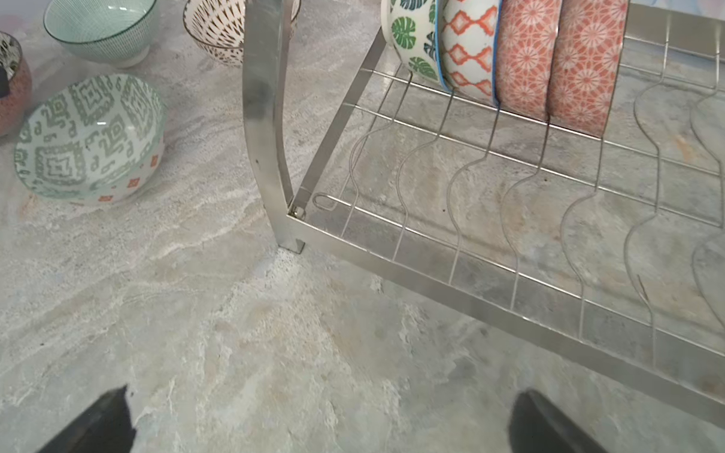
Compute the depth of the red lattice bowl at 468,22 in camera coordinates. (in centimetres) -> 27.1
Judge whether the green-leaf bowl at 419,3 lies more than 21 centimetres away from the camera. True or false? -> true
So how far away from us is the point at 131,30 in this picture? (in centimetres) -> 34.9
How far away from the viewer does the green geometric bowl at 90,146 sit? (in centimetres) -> 34.0
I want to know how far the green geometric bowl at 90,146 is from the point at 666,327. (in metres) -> 0.474
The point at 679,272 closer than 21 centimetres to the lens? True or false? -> false
